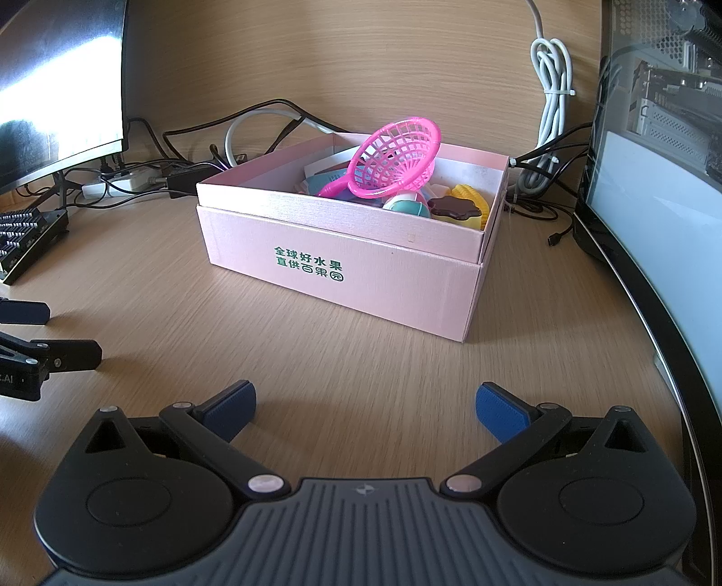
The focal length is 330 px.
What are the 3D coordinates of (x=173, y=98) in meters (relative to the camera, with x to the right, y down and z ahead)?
(-0.297, -0.324, 0.405)

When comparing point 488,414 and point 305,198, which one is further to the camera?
point 305,198

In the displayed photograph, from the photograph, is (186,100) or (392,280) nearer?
(392,280)

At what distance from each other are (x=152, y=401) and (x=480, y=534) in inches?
6.83

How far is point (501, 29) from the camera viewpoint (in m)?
0.26

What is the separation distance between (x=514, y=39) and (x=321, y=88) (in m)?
0.25

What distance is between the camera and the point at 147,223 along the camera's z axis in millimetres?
338

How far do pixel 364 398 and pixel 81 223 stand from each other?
49.5 cm

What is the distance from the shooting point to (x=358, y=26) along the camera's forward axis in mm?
304

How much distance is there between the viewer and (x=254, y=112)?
1.195 feet

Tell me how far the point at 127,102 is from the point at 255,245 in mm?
510

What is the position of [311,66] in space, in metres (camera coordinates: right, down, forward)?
(-0.062, -0.299, 0.348)

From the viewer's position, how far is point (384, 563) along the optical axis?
3.8 centimetres

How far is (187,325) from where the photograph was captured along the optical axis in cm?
20.1

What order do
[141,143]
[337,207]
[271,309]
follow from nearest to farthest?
1. [337,207]
2. [271,309]
3. [141,143]

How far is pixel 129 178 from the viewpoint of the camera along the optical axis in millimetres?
428

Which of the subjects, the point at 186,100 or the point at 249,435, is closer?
the point at 249,435

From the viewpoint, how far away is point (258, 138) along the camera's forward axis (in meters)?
0.43

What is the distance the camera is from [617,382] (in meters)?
0.16

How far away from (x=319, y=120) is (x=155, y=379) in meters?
0.34

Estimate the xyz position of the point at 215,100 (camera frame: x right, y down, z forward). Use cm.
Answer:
(-21.2, -29.7, 39.8)

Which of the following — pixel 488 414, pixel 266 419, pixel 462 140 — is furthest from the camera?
pixel 462 140

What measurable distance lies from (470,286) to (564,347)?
3.39 inches
